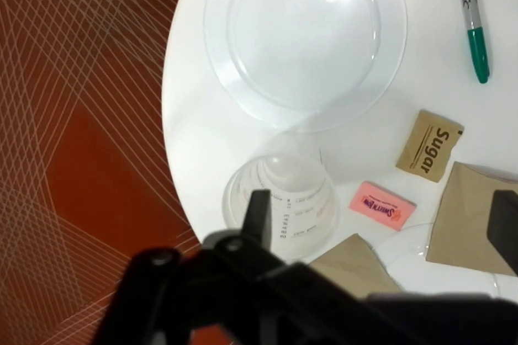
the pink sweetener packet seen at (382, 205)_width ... 3.6 cm.
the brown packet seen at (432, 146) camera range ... 40.0 cm.
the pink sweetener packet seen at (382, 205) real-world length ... 6.2 cm.
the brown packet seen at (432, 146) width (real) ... 4.6 cm.
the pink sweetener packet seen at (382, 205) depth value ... 42.5 cm.
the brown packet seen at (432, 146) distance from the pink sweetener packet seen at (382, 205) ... 8.0 cm.
